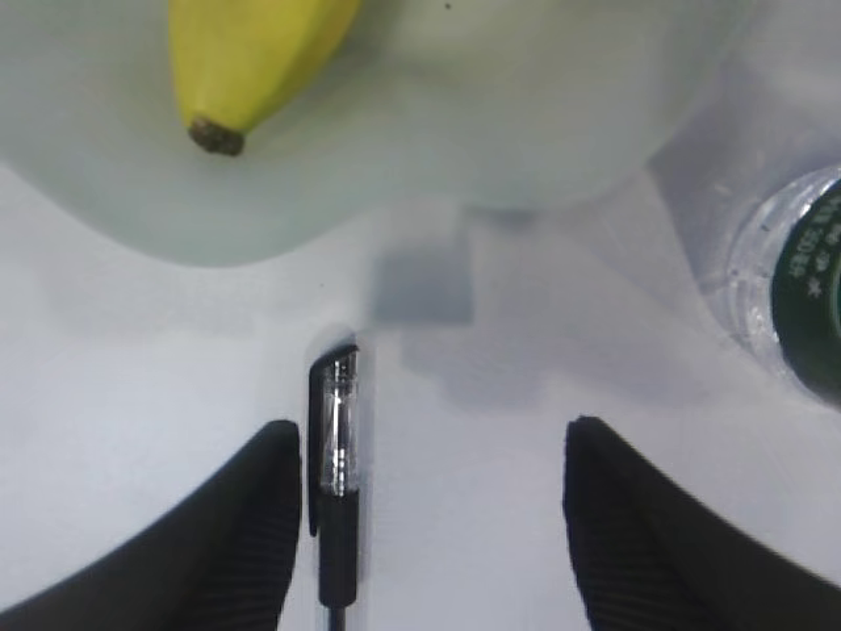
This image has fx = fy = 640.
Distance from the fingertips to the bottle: 3.4 inches.
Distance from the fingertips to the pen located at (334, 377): 2.0 inches.
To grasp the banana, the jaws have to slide left.
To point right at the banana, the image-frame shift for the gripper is up.
